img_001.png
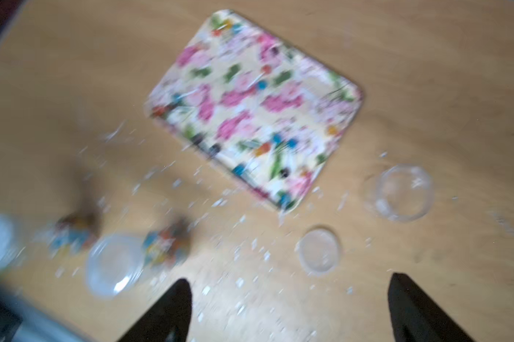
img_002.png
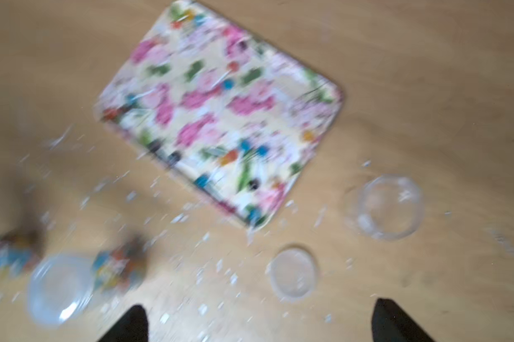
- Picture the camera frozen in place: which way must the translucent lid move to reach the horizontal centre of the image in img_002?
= right
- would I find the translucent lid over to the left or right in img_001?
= left
